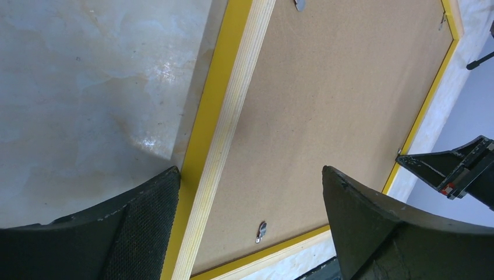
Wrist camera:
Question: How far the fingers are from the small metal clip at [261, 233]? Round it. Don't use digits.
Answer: Eleven centimetres.

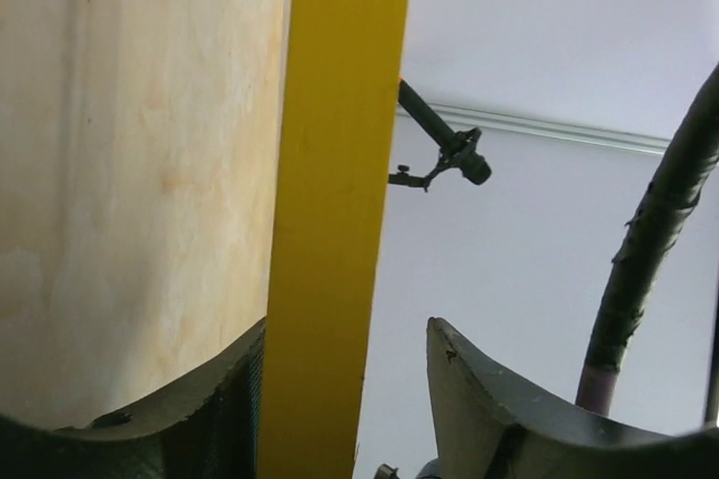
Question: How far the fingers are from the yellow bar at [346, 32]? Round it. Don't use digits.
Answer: Ten centimetres.

